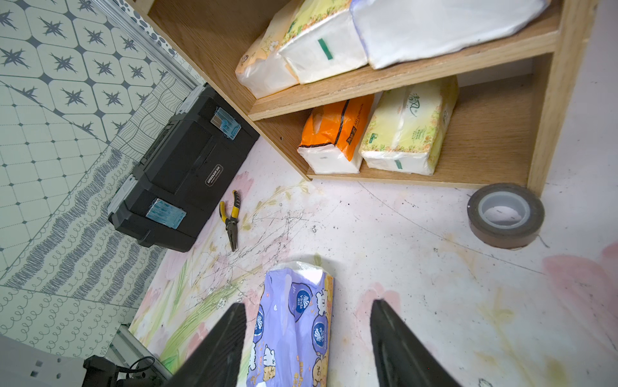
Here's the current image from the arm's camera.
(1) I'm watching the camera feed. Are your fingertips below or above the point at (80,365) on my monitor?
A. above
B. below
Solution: A
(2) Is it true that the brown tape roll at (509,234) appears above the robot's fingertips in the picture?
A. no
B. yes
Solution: B
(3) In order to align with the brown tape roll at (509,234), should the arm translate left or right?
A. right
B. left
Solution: A
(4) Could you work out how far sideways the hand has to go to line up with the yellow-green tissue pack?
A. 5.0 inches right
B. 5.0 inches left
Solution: A
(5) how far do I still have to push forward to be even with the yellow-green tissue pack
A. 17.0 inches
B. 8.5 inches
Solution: B
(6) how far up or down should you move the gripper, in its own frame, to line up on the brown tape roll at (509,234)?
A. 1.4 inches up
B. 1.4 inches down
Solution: B
